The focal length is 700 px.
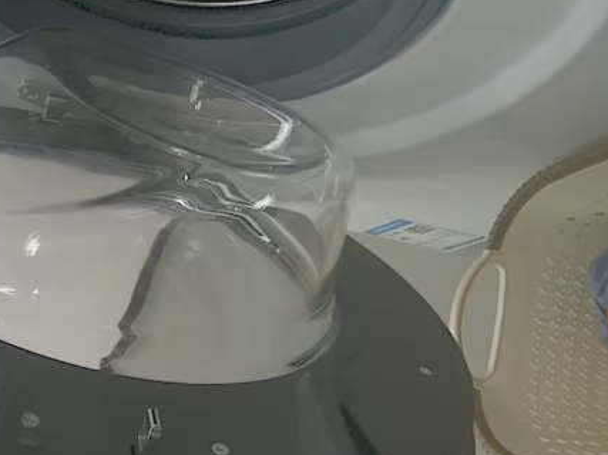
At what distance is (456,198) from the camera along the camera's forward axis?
69.5cm

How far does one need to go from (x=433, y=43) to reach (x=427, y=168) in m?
0.151

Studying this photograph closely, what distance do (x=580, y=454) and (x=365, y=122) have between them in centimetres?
30.4

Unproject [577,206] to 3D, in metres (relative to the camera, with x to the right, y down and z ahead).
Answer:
(0.208, -0.013, 0.616)

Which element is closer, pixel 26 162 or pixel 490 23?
pixel 26 162

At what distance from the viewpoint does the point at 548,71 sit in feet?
1.599

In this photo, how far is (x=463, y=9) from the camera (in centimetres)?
46.5

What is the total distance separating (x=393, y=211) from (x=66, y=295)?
1.655 ft

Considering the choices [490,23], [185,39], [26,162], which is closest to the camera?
[26,162]

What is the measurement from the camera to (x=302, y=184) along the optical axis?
35.1 centimetres

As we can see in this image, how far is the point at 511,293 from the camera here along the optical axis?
2.050 ft

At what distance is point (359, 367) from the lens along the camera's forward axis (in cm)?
34.5

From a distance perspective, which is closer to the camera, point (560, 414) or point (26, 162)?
point (26, 162)

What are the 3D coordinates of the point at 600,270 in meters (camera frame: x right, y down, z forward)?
(0.206, 0.034, 0.557)

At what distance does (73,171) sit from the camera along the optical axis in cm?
30.5

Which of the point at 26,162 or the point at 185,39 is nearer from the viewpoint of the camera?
the point at 26,162

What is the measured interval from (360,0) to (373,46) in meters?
0.039

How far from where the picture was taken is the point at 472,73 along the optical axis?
1.724 feet

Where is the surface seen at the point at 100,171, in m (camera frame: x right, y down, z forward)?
(-0.090, -0.026, 0.309)

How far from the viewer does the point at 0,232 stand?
0.281m

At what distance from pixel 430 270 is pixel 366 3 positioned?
47.7 cm

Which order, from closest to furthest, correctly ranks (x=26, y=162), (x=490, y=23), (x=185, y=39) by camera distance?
(x=26, y=162) < (x=490, y=23) < (x=185, y=39)

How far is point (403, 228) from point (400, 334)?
412mm
